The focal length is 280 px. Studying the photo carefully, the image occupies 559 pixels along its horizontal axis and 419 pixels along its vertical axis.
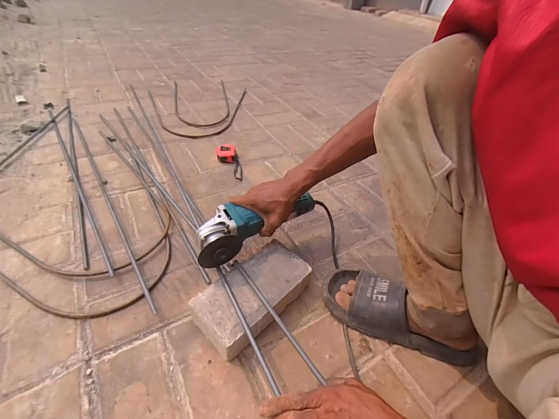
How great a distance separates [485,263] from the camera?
1.048ft

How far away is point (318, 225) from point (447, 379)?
380mm

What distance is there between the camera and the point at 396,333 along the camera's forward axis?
1.561ft

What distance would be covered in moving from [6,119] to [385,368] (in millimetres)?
1357

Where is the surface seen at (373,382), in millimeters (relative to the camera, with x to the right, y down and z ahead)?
(150, 275, 442)

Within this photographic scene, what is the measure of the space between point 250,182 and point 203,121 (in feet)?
1.341

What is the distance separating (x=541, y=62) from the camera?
0.571ft

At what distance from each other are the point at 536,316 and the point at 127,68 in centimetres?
172.3

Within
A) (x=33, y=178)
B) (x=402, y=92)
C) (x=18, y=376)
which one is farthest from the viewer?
(x=33, y=178)

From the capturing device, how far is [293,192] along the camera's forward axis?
1.619 ft

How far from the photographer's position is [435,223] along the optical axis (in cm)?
30.9

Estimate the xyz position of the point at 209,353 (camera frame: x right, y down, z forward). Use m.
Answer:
(-0.114, 0.233, 0.452)

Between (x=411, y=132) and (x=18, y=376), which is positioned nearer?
(x=411, y=132)

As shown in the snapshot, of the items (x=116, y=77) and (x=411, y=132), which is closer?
(x=411, y=132)

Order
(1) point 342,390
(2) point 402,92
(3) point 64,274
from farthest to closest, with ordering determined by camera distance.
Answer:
(3) point 64,274
(1) point 342,390
(2) point 402,92

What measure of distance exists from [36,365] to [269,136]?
2.795 feet

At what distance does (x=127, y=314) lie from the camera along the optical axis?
488mm

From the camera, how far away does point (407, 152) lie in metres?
0.284

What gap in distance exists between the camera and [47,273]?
1.756 feet

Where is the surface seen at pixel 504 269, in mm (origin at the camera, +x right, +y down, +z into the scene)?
(246, 66, 305)

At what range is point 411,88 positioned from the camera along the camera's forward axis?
0.254m

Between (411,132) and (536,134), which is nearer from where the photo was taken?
(536,134)

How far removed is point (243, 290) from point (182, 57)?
5.575 feet
